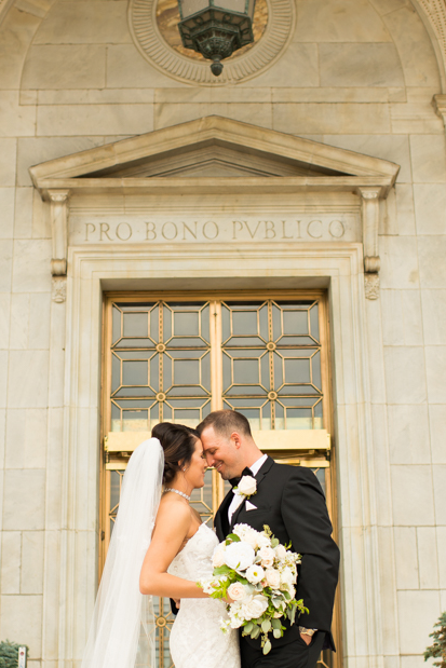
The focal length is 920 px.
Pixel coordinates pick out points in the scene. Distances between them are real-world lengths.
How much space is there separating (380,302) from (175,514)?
569 centimetres

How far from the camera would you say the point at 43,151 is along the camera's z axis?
33.2 ft

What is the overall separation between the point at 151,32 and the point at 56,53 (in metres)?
1.09

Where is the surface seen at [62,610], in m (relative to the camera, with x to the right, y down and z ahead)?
(-1.52, 2.61, 8.53)

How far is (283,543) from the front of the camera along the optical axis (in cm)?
450

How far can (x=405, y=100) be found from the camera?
1043 centimetres

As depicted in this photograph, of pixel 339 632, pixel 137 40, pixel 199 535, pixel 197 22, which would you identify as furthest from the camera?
pixel 137 40

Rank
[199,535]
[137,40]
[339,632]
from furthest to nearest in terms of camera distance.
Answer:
[137,40]
[339,632]
[199,535]

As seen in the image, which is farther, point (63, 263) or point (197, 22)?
point (63, 263)

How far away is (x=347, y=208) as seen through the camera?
32.5 ft

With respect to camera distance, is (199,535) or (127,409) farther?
(127,409)

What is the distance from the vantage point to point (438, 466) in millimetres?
9159

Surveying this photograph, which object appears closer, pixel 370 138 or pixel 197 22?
pixel 197 22

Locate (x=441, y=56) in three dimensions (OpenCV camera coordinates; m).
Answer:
(2.43, -3.08, 10.52)

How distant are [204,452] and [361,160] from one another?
578 centimetres

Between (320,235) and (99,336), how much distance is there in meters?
2.56

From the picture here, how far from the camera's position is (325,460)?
957 centimetres

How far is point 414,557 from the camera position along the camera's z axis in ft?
29.2

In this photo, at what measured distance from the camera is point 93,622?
469cm

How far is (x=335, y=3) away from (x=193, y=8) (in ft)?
15.1

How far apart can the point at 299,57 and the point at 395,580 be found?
19.1ft

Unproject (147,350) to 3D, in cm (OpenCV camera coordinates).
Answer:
(-81, 18, 991)

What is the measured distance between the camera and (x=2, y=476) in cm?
905
